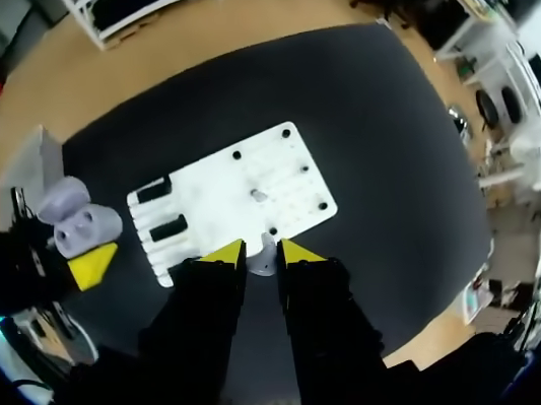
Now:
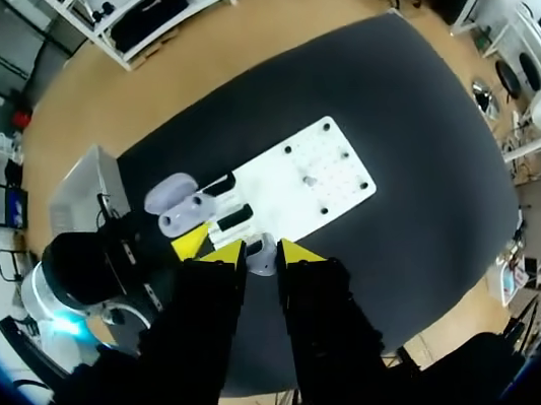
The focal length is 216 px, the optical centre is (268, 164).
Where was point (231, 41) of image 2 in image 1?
[208, 33]
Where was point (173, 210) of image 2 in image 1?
[65, 224]
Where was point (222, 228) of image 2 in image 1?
[155, 239]
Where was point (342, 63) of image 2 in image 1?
[316, 65]
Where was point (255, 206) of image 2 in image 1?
[191, 218]
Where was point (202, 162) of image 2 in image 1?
[142, 160]
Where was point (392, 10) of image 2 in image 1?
[381, 21]
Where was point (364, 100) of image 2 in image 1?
[335, 110]
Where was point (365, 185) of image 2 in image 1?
[325, 205]
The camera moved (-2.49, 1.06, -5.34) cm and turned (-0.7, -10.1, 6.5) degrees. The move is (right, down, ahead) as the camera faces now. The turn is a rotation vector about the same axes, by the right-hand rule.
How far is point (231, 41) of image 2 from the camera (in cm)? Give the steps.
In image 1: (208, 33)
Lens distortion: too large to triangulate
Estimated depth ≈ 140.0 cm
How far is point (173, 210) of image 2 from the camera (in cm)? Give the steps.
In image 1: (65, 224)
Lens distortion: too large to triangulate
Estimated depth ≈ 15.7 cm
